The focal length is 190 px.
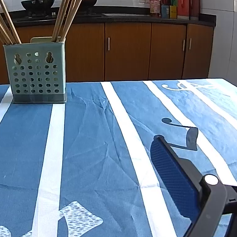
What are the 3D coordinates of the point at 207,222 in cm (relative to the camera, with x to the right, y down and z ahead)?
(3.4, 3.8, 5.6)

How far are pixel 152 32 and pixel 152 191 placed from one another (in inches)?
60.11

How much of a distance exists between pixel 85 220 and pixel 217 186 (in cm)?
16.9

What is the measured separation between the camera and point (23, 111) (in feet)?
1.229

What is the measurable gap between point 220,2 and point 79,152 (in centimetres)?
195.0

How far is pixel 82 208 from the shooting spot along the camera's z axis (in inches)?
8.19

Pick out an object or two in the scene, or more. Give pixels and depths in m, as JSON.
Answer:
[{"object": "pale green perforated utensil holder", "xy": [37, 73], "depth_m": 0.373}]

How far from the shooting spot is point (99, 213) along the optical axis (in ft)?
0.676

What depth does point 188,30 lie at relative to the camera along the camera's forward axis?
1.577 metres

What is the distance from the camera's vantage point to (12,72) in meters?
0.359

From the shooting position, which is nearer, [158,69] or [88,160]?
[88,160]

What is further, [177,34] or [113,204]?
[177,34]

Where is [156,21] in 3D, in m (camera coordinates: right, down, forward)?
(0.360, -0.796, 1.465)

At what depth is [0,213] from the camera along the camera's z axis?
0.571ft

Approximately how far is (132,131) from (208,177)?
275 millimetres

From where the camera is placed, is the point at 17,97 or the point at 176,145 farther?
the point at 17,97

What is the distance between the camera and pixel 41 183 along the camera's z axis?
228 millimetres

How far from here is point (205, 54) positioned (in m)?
1.756
